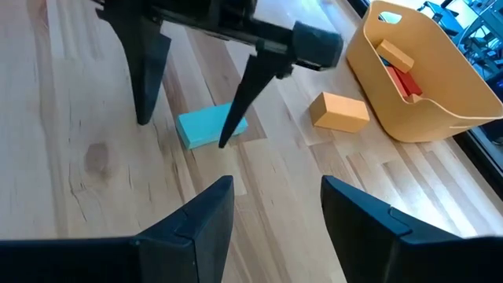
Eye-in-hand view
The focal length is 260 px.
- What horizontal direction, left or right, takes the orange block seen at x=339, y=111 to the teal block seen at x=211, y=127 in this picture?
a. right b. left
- b
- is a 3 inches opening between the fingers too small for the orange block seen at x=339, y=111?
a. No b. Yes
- a
